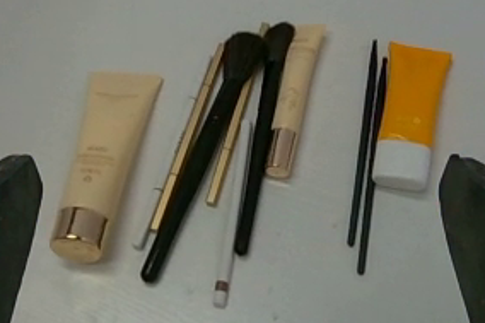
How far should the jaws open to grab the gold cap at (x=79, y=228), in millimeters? That'd be about 29 mm.
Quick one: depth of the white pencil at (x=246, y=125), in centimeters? Roughly 46.1 cm from the viewpoint.
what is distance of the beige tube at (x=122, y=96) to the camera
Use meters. About 0.473 m.
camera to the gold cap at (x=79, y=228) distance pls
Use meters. The depth is 0.394 m.
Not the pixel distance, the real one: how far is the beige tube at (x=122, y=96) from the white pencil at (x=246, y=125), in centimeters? It's about 9.0 cm.
